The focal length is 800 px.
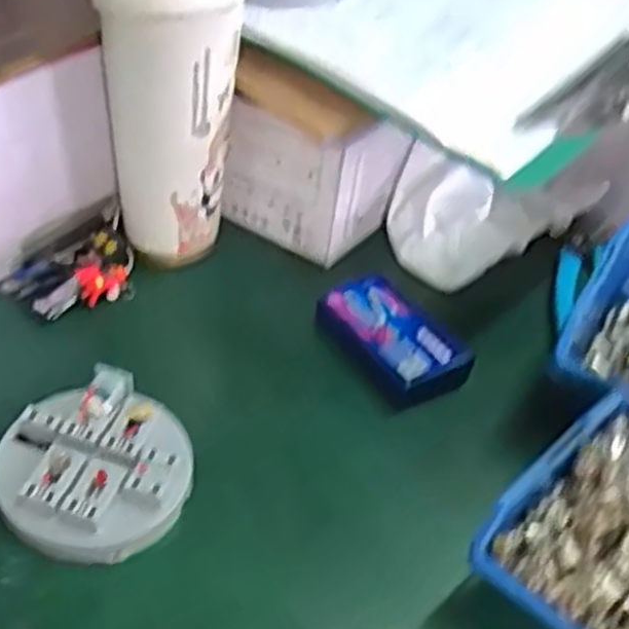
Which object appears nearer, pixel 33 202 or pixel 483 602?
pixel 483 602

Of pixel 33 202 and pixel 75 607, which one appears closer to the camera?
pixel 75 607

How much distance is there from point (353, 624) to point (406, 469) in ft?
0.35

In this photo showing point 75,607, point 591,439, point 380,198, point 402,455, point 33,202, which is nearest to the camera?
point 75,607

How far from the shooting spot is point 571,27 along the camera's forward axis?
558mm

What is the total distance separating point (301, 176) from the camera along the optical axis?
0.55m

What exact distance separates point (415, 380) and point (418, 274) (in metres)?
0.12

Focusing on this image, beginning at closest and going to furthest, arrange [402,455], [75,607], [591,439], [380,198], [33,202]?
1. [75,607]
2. [591,439]
3. [402,455]
4. [33,202]
5. [380,198]

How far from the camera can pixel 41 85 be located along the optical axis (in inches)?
18.64

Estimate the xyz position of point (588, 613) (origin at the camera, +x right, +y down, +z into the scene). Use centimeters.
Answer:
(10.9, 12.3, 34.4)

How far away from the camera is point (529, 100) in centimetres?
51.1

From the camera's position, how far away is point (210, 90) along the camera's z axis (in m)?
0.48

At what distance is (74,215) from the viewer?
1.789 ft

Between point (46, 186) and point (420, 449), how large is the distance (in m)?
0.29

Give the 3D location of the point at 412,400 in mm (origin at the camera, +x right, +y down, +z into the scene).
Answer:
(54, 51, 481)

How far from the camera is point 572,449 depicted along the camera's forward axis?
39.5 cm

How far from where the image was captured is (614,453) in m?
0.39

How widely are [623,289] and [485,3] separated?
20.0 cm

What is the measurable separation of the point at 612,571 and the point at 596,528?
1.9cm

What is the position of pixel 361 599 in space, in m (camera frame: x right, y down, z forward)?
(0.022, 0.140, 0.391)

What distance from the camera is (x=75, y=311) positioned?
0.52 m

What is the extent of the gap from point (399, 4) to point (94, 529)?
388mm
